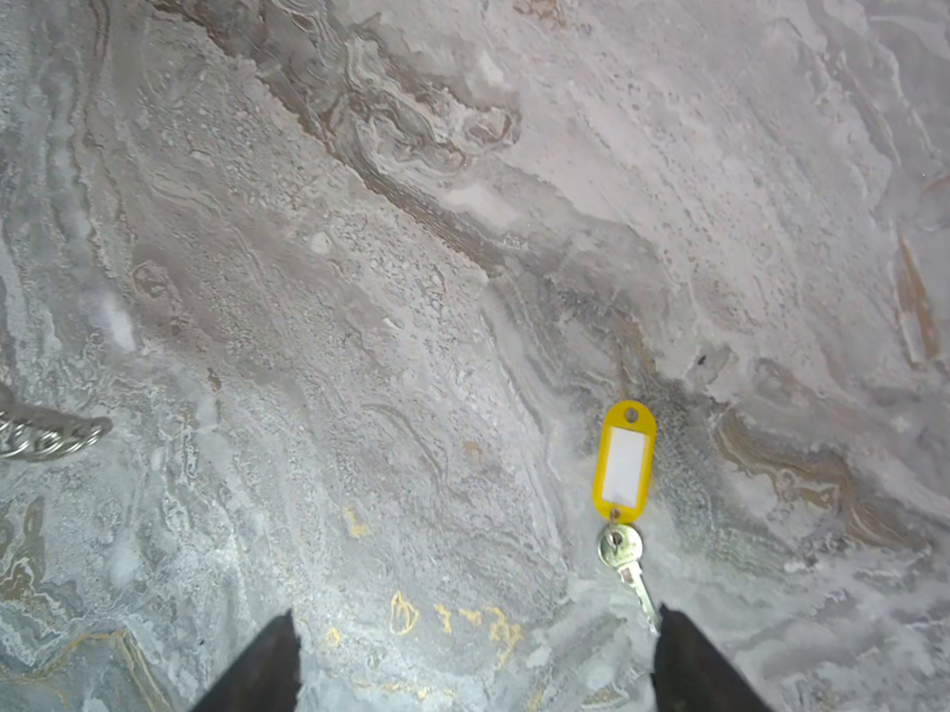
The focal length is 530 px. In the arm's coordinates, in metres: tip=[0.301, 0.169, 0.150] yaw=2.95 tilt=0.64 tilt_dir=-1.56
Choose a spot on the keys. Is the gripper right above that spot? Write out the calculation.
Keys: pixel (624, 467)
Where the gripper would land: (513, 521)
Error right in the picture ≈ 0.048 m
Error up in the picture ≈ 0.022 m
Picture right, in the arm's axes = (cos(yaw), sin(yaw)) = (cos(2.95), sin(2.95)) = (-0.982, 0.190)
Picture up, in the arm's axes = (-sin(yaw), cos(yaw)) = (-0.190, -0.982)
Move = error right · picture right + error up · picture up = 0.048 · (-0.982, 0.190) + 0.022 · (-0.190, -0.982) = (-0.051, -0.012) m
Goal = tip + move = (0.301, 0.169) + (-0.051, -0.012) = (0.250, 0.157) m
Distance to move = √((-0.051)² + (-0.012)²) = 0.052 m
Lined up (within 0.02 m)? 0.052 ≥ 0.02, so no
